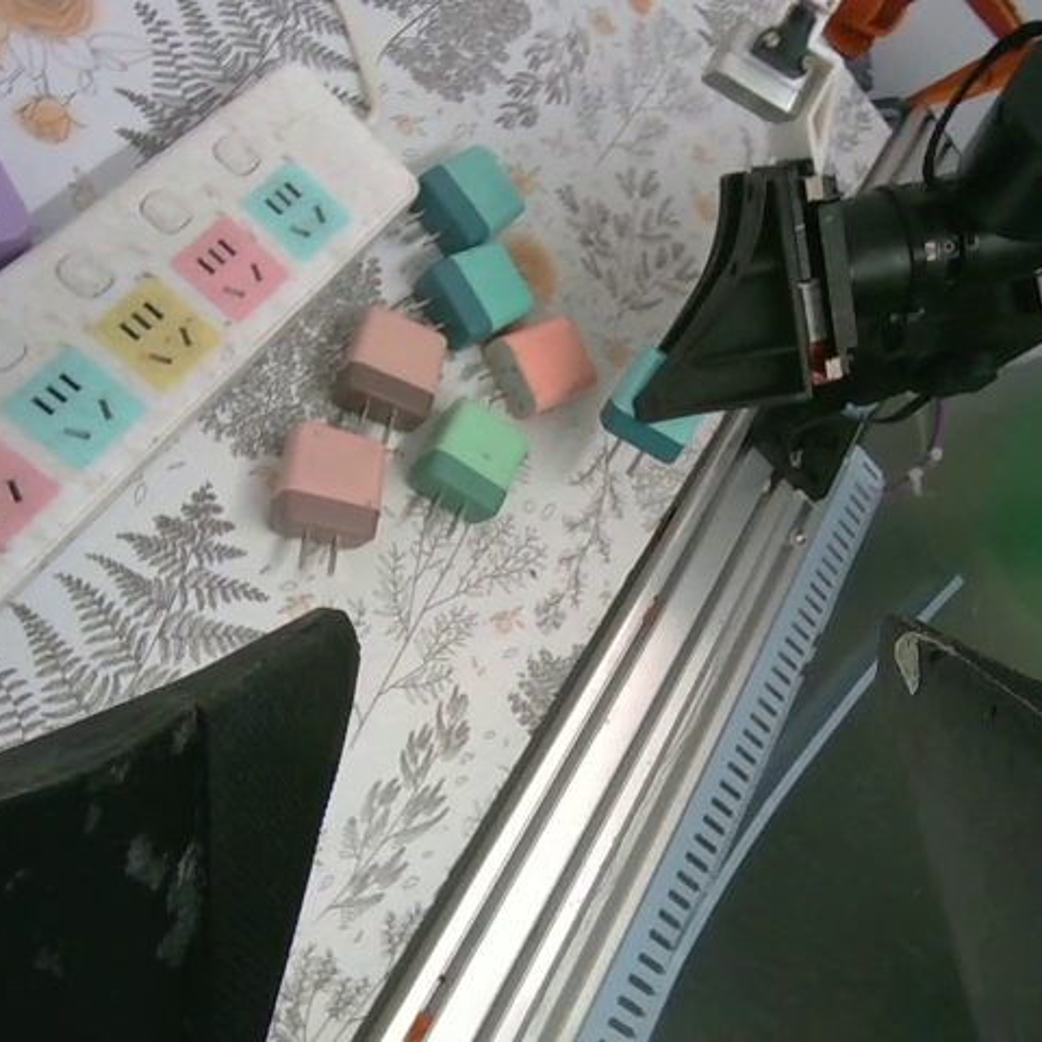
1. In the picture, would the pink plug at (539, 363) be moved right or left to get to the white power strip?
left
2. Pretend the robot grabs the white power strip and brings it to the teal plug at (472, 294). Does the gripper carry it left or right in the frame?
right
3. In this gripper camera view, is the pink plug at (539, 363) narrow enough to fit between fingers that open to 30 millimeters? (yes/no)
no
